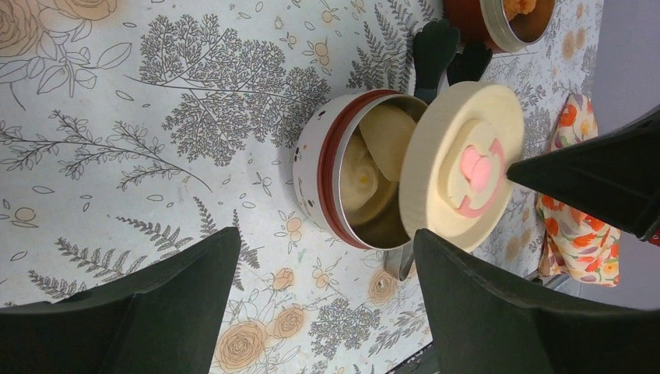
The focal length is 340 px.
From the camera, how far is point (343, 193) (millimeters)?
That's 239 millimeters.
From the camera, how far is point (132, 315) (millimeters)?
That's 69 millimeters.
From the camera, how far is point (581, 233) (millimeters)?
That's 470 millimeters.
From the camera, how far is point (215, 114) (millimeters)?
That's 210 millimeters.
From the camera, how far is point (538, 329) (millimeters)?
That's 60 millimeters.
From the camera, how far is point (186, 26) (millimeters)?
That's 192 millimeters.
